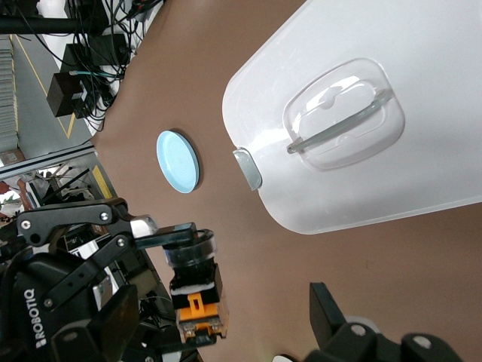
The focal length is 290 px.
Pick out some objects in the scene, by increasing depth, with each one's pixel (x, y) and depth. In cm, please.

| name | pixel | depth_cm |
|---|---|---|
| white plastic box | [353, 113] | 29.6 |
| light blue plate | [178, 163] | 83.1 |
| black box | [107, 50] | 85.8 |
| black box | [71, 62] | 98.8 |
| black box | [65, 88] | 101.1 |

